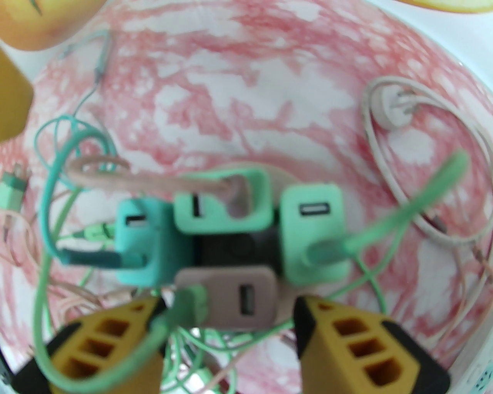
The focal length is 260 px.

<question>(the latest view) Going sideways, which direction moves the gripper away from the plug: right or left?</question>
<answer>Left</answer>
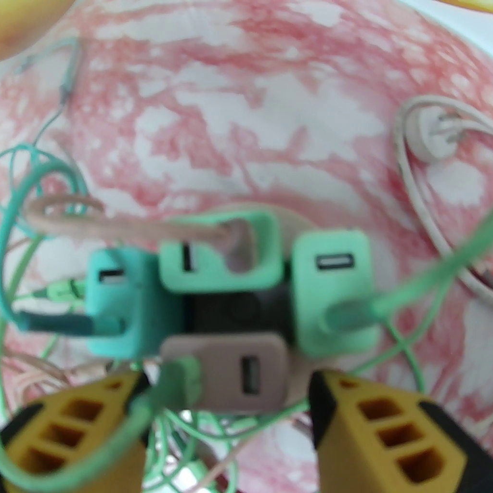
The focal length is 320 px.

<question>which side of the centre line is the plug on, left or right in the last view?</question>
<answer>Right</answer>
